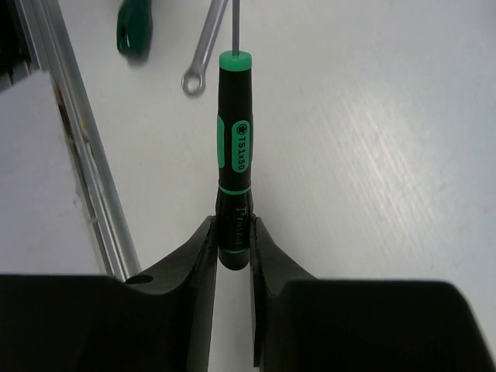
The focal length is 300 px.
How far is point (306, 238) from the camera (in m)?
0.259
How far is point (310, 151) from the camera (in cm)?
26.1
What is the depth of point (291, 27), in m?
0.272
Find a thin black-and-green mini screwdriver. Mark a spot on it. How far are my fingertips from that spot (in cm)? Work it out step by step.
Where the fingertips would meet: at (235, 224), depth: about 14.9 cm
Thin black-and-green mini screwdriver: at (235, 119), depth: about 10.1 cm
Forward = object depth - fingertip depth = 10.1 - 14.9 = -4.8 cm
Right of the fingertips: about 0.2 cm
Down from the fingertips: about -4.0 cm
Distance = sqrt(forward^2 + right^2 + down^2) = sqrt((-4.8)^2 + 0.2^2 + (-4.0)^2) = 6.3 cm
